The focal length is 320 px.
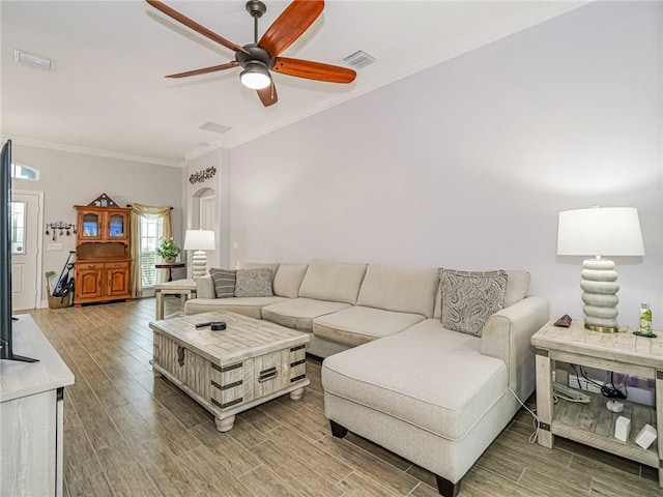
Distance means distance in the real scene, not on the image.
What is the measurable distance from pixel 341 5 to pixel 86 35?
2207 millimetres

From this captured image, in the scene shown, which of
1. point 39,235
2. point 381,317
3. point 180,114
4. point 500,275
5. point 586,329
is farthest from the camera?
point 39,235

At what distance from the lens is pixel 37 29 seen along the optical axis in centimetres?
269

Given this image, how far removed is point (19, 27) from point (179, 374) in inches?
124

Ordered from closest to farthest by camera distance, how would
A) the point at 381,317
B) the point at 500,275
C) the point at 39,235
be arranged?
the point at 500,275
the point at 381,317
the point at 39,235

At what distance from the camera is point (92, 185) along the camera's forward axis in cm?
616

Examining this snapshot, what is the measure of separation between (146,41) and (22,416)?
3.03 metres

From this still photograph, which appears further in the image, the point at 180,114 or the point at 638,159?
the point at 180,114

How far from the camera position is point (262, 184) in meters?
5.11

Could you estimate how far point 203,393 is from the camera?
6.97ft

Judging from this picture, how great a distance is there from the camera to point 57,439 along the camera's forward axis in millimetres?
1171

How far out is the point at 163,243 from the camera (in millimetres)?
6676

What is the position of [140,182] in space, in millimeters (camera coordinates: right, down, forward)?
(-3987, -1372, 6703)

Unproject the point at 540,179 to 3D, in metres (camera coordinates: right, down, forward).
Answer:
(1.63, -0.54, 2.51)

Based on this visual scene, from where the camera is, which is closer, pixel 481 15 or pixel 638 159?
pixel 638 159

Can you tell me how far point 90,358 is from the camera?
318cm

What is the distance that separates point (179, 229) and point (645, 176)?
752cm

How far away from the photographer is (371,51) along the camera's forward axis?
299 centimetres

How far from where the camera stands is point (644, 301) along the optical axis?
2096 mm

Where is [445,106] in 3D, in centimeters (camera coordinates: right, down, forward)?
(108, -134, 302)

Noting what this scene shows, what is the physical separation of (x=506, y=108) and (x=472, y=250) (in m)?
1.21

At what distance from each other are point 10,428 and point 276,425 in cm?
134

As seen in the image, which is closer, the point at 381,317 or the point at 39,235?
the point at 381,317
